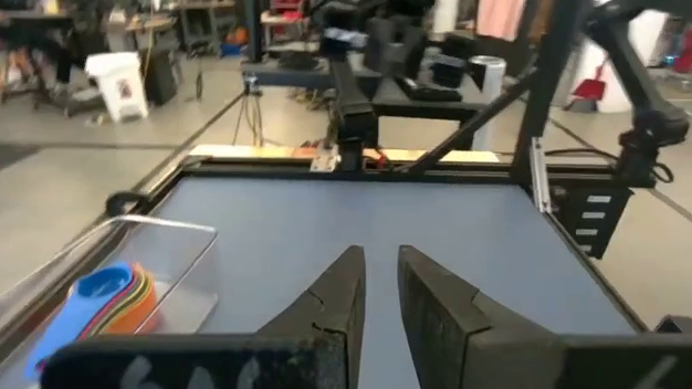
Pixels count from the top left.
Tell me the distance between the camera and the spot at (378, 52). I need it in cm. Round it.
About 40cm.
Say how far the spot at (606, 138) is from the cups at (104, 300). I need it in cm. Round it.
About 393cm.
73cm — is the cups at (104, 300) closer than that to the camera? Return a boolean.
True
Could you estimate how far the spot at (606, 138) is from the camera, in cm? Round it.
About 322cm.
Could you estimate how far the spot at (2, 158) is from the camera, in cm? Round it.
About 297cm.
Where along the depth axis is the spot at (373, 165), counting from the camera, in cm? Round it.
About 79cm.
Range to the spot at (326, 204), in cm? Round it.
About 68cm.
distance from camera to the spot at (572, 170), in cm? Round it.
About 77cm.
